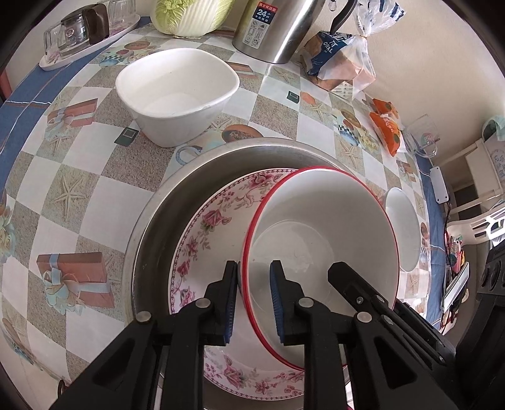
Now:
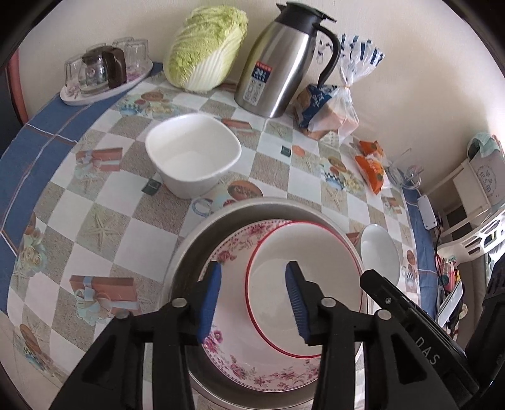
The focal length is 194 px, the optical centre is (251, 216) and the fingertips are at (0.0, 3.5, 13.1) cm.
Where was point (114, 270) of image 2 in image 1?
[80, 244]
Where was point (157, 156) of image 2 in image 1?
[133, 99]
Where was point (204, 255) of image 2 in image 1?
[185, 217]
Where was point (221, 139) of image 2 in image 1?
[213, 73]
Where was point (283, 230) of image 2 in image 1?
[299, 180]
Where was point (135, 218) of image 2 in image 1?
[105, 175]
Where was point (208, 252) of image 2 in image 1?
[191, 212]
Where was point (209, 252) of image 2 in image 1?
[192, 213]
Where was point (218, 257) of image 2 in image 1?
[204, 220]
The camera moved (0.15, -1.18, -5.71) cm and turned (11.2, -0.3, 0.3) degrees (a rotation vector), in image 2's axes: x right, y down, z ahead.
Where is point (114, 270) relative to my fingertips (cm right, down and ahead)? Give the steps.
Match in image 1: (80, 244)
Lens distortion: too large to triangulate
Depth by eye ≈ 17.4 cm
Right of the camera ≈ -15.7 cm
Down from the camera ≈ 6.1 cm
From the fingertips = (right, down, depth) - fingertips = (-15.7, 6.1, 17.4) - (0.0, 3.5, 13.1) = (-15.7, 2.6, 4.3) cm
Between the fingers? no
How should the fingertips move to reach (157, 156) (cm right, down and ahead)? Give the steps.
Match in image 1: (133, 99)
Lens distortion: too large to triangulate
Depth by eye ≈ 22.1 cm
Right of the camera ≈ -12.1 cm
Down from the camera ≈ -7.7 cm
From the fingertips = (right, down, depth) - fingertips = (-12.1, -7.7, 22.1) - (0.0, 3.5, 13.1) = (-12.1, -11.2, 9.0) cm
Between the fingers? no
